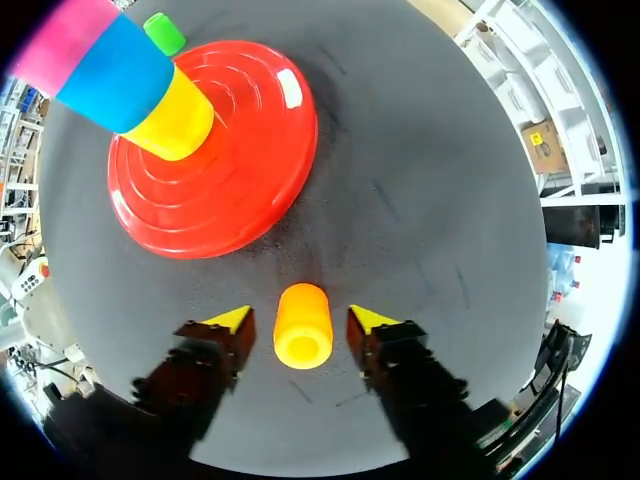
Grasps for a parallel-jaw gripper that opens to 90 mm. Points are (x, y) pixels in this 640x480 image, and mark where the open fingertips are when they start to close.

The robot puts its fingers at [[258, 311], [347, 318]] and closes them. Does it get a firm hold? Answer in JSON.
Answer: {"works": true}

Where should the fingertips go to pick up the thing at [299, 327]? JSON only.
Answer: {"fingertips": [[259, 313], [346, 317]]}

